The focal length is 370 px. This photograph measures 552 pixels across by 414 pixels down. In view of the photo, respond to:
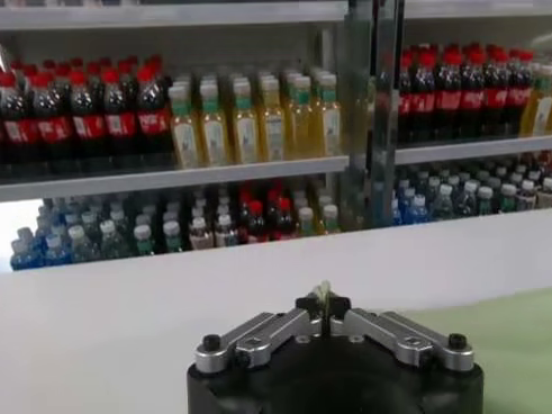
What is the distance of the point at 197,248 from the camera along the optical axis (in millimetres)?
1003

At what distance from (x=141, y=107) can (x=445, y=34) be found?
999mm

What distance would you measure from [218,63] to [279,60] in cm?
19.0

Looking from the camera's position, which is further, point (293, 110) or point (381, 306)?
point (293, 110)

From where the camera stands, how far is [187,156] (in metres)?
0.926

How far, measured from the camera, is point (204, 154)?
939 mm

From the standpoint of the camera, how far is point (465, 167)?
124.9 cm

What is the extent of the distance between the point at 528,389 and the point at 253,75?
93.6 centimetres

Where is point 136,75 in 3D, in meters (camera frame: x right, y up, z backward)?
(-0.319, 0.301, -0.873)

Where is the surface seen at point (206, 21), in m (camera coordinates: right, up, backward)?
(-0.150, 0.401, -0.814)

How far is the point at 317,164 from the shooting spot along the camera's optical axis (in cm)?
94.7

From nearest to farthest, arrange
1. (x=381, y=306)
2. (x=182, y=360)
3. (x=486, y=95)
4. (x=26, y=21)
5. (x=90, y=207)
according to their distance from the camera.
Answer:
1. (x=182, y=360)
2. (x=381, y=306)
3. (x=26, y=21)
4. (x=486, y=95)
5. (x=90, y=207)

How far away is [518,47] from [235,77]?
3.474 feet

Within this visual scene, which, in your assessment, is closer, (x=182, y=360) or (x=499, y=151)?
(x=182, y=360)

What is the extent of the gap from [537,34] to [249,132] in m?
1.159

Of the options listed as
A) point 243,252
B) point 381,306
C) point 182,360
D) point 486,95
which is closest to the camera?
point 182,360

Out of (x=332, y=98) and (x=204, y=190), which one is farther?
(x=204, y=190)

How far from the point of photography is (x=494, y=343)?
278 millimetres

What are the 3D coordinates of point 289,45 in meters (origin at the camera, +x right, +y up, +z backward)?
(0.044, 0.507, -1.162)

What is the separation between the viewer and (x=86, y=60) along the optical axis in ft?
3.648

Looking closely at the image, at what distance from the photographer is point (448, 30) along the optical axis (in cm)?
119.1

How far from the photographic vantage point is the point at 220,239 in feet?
3.280

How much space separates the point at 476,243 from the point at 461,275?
73 mm
